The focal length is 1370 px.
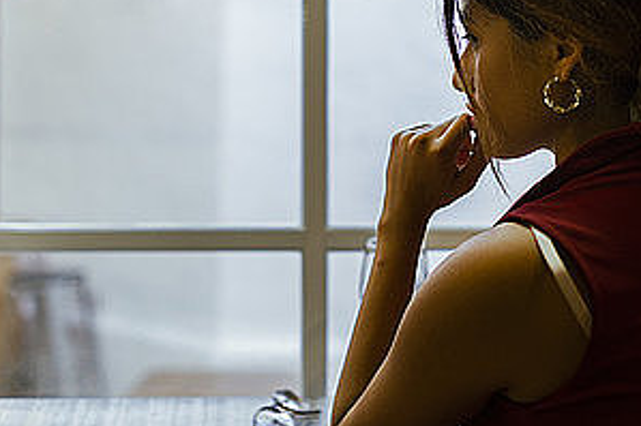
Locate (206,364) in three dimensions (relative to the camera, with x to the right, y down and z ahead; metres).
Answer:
(-0.18, 0.24, 2.19)

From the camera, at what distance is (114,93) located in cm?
215

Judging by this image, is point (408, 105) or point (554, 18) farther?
point (408, 105)

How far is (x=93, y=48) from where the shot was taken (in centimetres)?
214

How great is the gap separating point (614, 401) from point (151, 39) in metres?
1.14

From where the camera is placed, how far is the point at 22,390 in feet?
7.07

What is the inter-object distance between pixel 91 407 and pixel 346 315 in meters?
0.44

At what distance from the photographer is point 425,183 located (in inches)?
61.9

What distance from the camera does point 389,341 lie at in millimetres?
1505

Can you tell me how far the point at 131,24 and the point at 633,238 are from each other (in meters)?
1.11

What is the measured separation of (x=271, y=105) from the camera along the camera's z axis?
2166mm

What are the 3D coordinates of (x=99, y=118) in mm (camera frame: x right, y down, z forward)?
(-348, -149, 2153)

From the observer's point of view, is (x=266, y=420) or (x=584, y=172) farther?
(x=266, y=420)

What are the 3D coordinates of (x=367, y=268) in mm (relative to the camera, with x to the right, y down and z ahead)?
(70, 83, 2042)

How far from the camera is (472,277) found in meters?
1.26

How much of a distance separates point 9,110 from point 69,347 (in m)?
0.39

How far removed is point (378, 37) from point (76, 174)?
52 centimetres

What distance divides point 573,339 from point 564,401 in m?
0.06

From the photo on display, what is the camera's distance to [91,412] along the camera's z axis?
76.8 inches

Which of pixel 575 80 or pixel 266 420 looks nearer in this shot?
pixel 575 80

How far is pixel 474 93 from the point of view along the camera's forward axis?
145 cm
